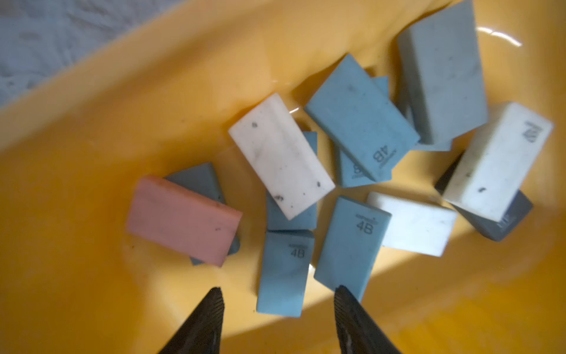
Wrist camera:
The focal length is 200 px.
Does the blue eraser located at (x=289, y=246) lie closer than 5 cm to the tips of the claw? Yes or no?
yes
